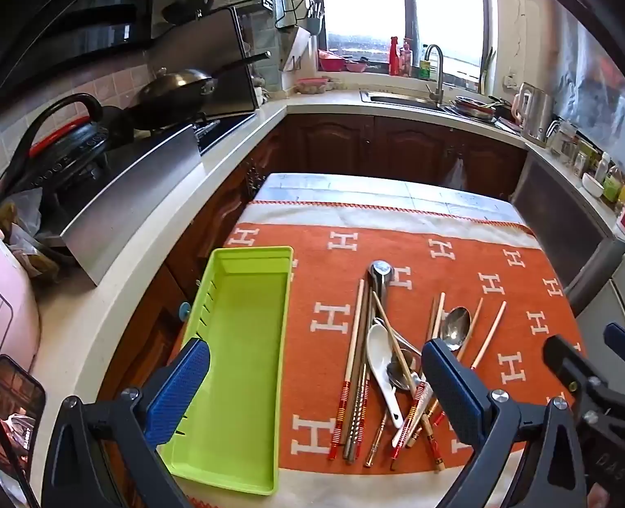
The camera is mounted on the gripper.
[INFO] range pixel (392, 150) to pixel (331, 391) (millimetres): 966
[INFO] farther from camera (pixel (392, 150) vs pixel (230, 158)): pixel (392, 150)
[INFO] pixel (371, 188) depth estimate (millimetres): 553
[INFO] estimated depth of pixel (180, 105) (millimetres): 538
[INFO] depth to pixel (331, 391) (millimetres): 246
[INFO] lens-to-pixel (447, 378) distance (millimetres): 78
[INFO] pixel (231, 367) camera depth (millimetres): 266
[INFO] true distance pixel (447, 378) to pixel (230, 158) (millimetres): 546
